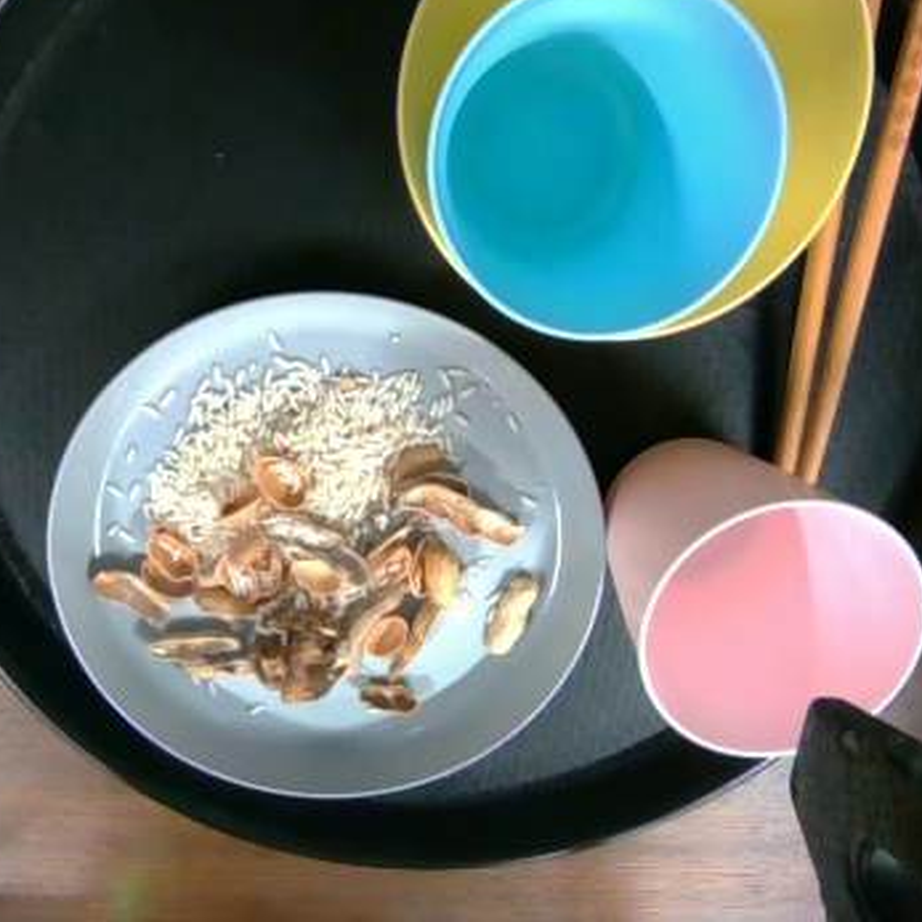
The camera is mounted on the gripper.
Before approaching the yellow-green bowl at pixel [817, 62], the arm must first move 4.4 inches to the right and 2.5 inches up.
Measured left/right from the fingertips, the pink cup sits 4.6 inches to the right.
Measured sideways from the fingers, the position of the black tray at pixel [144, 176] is 2.9 inches to the left.
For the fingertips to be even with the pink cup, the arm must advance 5.7 inches.
